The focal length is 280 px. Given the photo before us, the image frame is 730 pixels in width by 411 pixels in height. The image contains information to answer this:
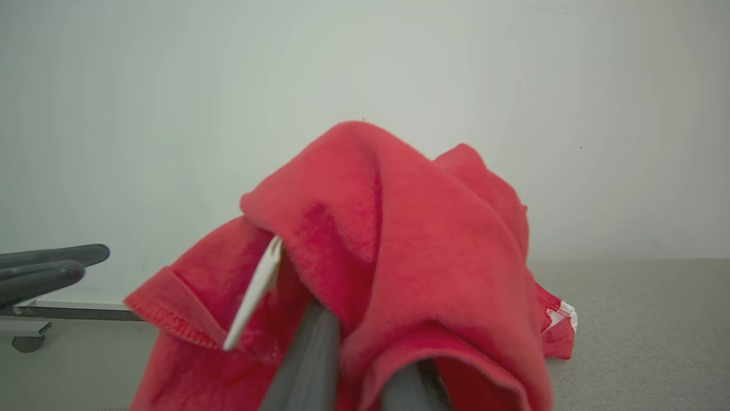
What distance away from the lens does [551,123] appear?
2.113 ft

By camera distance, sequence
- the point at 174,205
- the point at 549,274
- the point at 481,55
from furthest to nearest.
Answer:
the point at 174,205
the point at 481,55
the point at 549,274

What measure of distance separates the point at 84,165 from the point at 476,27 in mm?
972

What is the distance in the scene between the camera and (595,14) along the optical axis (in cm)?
55.8

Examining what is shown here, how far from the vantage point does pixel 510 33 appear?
57.6 cm

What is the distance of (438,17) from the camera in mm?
566

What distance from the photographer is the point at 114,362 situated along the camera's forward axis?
0.692 meters

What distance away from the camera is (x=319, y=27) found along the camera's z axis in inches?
22.43

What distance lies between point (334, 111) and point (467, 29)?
329mm

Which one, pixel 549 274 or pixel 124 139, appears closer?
pixel 549 274

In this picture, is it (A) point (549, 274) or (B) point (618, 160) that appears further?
(B) point (618, 160)

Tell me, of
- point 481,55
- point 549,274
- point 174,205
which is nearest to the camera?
point 549,274

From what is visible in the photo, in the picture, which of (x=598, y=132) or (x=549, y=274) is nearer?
(x=549, y=274)

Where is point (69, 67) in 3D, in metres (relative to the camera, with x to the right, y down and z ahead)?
(-0.659, -0.358, 0.579)

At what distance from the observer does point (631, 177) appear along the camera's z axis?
2.271ft

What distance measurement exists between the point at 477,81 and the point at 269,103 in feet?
1.536

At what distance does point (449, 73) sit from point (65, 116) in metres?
0.896

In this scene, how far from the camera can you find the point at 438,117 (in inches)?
25.21

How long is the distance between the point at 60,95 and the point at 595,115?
125.3 centimetres

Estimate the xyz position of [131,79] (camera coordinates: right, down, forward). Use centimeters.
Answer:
(-51.7, -32.9, 59.4)

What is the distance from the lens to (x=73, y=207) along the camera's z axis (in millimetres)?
696

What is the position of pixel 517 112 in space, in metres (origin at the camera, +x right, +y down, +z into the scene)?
(0.357, -0.268, 0.637)

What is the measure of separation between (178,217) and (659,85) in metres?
1.225
